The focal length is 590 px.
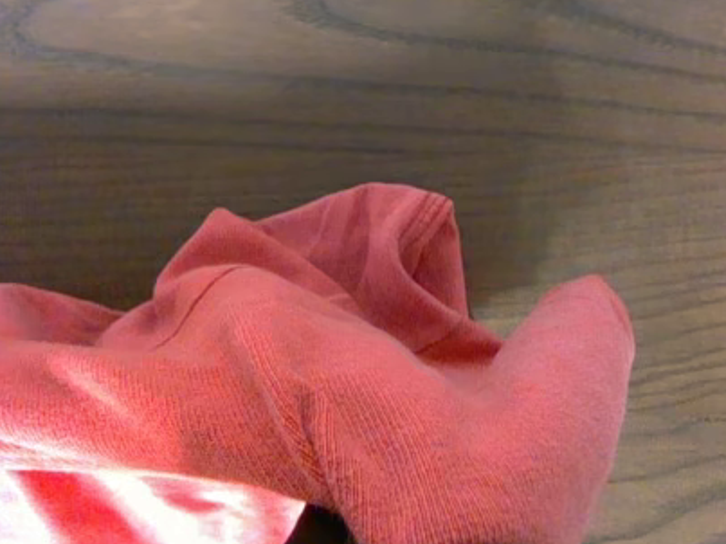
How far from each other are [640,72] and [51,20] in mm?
254

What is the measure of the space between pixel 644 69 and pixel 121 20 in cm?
22.5

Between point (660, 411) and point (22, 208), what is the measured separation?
290mm

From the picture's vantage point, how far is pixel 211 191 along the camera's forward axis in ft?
0.826

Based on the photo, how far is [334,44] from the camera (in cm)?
24.7

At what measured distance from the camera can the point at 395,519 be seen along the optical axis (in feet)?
0.213

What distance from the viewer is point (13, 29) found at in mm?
251

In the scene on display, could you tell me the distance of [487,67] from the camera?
0.246 m

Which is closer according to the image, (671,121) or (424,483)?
(424,483)

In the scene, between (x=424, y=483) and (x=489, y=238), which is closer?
(x=424, y=483)

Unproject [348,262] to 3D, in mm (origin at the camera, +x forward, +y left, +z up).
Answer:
(236, 6, 4)

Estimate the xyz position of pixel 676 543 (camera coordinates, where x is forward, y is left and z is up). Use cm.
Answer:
(25.2, -13.8, -11.9)

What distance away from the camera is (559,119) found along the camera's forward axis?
24.6 centimetres

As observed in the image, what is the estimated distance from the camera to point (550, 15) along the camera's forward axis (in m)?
0.244

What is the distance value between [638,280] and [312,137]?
153 millimetres

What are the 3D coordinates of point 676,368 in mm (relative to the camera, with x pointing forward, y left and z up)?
(249, -136, -42)

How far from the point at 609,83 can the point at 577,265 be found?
0.079m

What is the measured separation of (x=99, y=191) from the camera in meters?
0.253

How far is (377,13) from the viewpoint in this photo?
0.807 ft

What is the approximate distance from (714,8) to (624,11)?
3.9 cm
